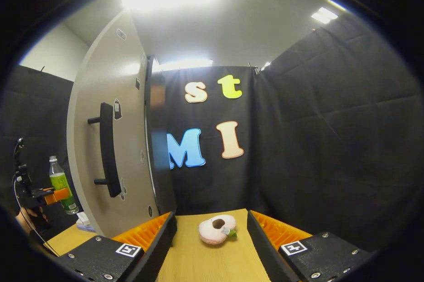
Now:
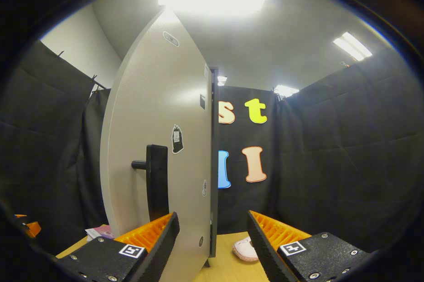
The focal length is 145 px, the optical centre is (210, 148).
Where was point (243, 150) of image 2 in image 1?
[217, 126]
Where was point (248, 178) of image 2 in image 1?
[224, 155]
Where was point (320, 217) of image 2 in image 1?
[304, 196]
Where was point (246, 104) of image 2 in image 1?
[219, 81]
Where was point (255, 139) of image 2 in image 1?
[230, 114]
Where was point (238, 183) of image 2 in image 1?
[213, 160]
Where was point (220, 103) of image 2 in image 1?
[191, 84]
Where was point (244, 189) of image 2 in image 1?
[221, 166]
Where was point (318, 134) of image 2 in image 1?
[293, 102]
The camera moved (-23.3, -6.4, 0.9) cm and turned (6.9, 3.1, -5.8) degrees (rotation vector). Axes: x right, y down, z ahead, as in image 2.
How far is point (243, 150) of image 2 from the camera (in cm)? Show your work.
Match in image 1: (217, 126)
Lens distortion: small
Without the rotation = (217, 126) rotated by (-6.9, -3.1, 5.8) degrees = (210, 144)
Parallax in x = 210 - 243 = -33 px
Pixels from centre = 210 - 210 = 0 px
Depth = (focal length * move right - pixels from centre * move ahead) / parallax = (145 * (-23.3) - 0 * 0.9) / (-33) = (-3378.5 - 0) / (-33) = -3378.5 / (-33) = 102.4 cm
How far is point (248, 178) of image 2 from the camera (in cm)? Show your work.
Match in image 1: (224, 155)
Lens distortion: too large to triangulate
Depth by eye ~ 97.5 cm
